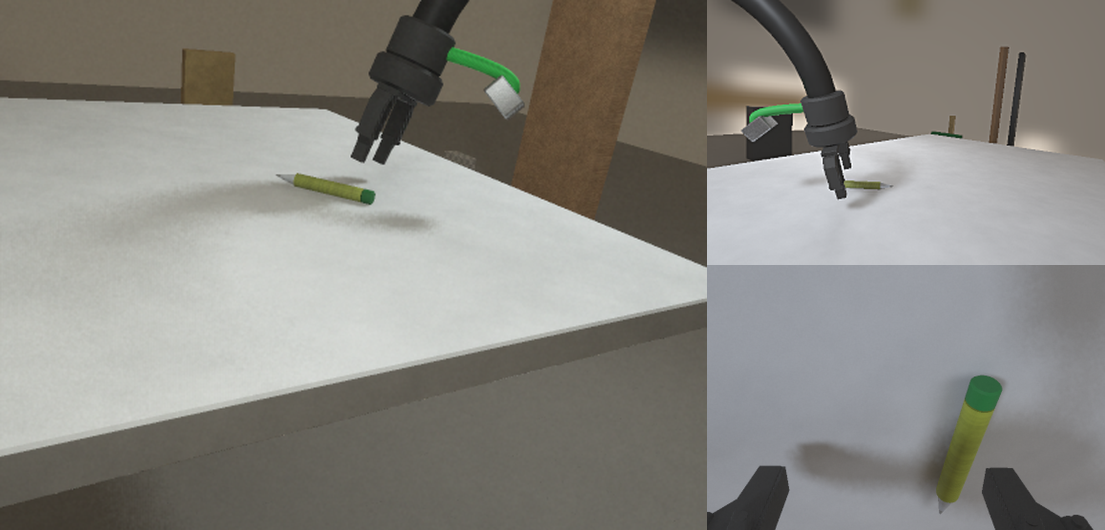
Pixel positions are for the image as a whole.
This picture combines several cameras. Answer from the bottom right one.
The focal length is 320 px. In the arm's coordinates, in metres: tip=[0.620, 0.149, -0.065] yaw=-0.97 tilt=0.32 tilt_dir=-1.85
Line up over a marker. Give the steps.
Marker: at (967, 437)
Going straight down, the gripper lands at: (872, 424)
Gap right in the image ≈ 0.045 m
Gap up in the image ≈ -0.005 m
Image right, in the arm's axes = (cos(yaw), sin(yaw)) = (cos(-0.97), sin(-0.97)) = (0.565, -0.825)
Image up, in the arm's axes = (-sin(yaw), cos(yaw)) = (0.825, 0.565)
Move = gap right · image right + gap up · image up = 0.045 · (0.565, -0.825) + (-0.005) · (0.825, 0.565) = (0.021, -0.040) m
Target = tip + move = (0.620, 0.149) + (0.021, -0.040) = (0.641, 0.109) m
Length of the move = √(0.021² + (-0.040)²) = 0.045 m
Already lined up (within 0.02 m)? 0.045 ≥ 0.02, so no
